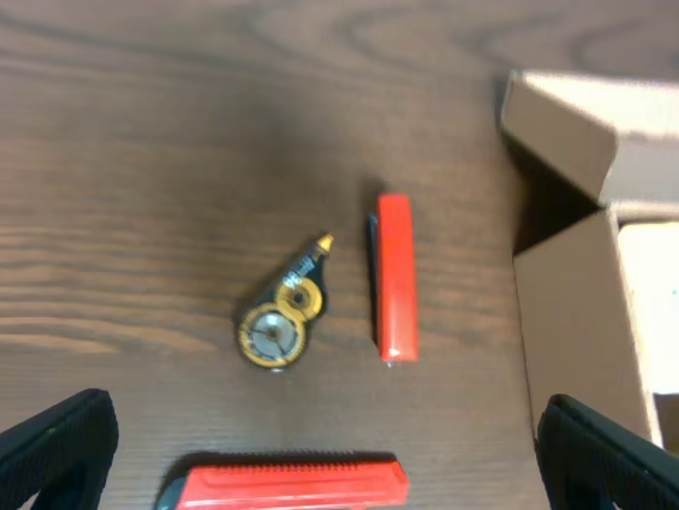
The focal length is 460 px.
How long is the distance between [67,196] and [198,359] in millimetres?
139

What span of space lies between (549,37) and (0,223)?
0.45m

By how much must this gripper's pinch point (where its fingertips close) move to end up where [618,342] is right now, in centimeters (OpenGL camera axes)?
(14.6, -1.0, -14.1)

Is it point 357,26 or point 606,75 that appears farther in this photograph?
point 606,75

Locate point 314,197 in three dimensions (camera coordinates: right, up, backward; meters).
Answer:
(-0.018, 0.041, -0.326)

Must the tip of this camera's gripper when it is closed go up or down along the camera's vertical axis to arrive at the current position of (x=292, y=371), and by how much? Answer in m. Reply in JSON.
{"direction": "down", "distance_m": 0.040}

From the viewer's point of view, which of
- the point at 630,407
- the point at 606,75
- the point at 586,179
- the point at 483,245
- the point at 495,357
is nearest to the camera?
the point at 630,407

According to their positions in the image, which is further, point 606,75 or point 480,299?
point 606,75

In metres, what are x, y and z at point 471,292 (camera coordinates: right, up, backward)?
(0.093, -0.026, -0.327)

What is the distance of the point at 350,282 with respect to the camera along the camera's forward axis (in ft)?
1.03

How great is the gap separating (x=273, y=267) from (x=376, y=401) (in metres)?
0.11

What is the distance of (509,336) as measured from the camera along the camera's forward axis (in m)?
0.32

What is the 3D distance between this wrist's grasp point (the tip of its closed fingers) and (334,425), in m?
0.21

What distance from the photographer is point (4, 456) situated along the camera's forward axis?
64 mm

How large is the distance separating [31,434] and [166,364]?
0.22 metres

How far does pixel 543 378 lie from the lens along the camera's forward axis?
298 mm

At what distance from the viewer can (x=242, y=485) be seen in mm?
257

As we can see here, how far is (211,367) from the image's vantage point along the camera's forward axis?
284 millimetres

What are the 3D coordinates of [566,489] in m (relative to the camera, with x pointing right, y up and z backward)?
(0.042, -0.044, -0.086)

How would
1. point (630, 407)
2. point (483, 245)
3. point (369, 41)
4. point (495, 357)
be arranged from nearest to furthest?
point (630, 407), point (495, 357), point (483, 245), point (369, 41)

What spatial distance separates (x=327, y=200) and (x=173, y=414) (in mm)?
172

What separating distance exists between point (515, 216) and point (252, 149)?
0.660ft

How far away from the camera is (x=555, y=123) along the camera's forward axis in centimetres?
28.8

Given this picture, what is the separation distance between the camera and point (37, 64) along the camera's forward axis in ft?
1.04

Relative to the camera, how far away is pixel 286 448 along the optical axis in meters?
0.28

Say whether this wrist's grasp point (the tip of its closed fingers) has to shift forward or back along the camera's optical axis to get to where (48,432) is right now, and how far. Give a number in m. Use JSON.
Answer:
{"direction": "back", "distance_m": 0.022}

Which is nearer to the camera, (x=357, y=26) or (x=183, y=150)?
(x=183, y=150)
